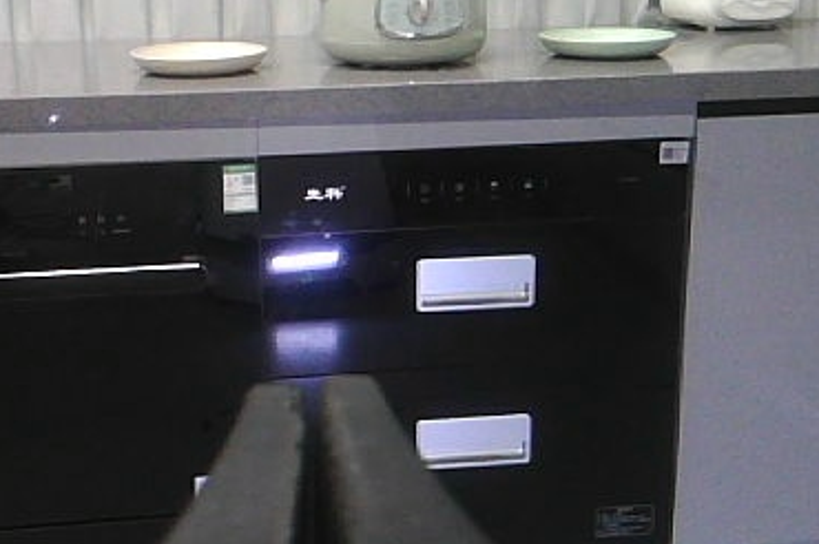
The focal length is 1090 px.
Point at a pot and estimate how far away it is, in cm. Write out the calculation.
Position in the image: (384, 16)
Opposite edges: (321, 21), (483, 13)
Size in the image = sqrt((483 - 321)^2 + (21 - 13)^2) = 162 px
Actual size ≈ 22.3 cm
Distance = focal length * actual size / size in the image = 1090 * 22.3 / 162 = 150.0 cm
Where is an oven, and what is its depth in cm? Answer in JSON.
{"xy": [38, 341], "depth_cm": 140.9}
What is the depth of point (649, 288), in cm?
149.8
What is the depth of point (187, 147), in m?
1.385
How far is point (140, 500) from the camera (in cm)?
148.5
